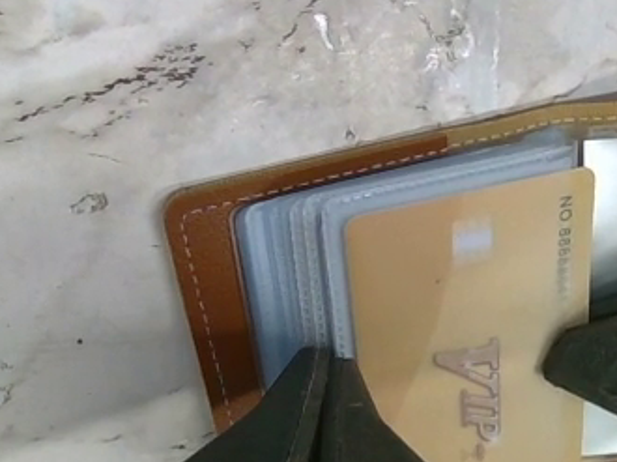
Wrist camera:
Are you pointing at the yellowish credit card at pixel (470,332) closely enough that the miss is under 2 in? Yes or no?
Yes
